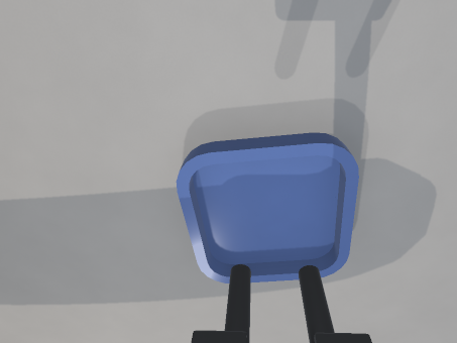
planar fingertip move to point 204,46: 3.7 cm left, 9.5 cm up
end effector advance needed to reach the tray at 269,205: 6.0 cm
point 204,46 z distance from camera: 14.1 cm
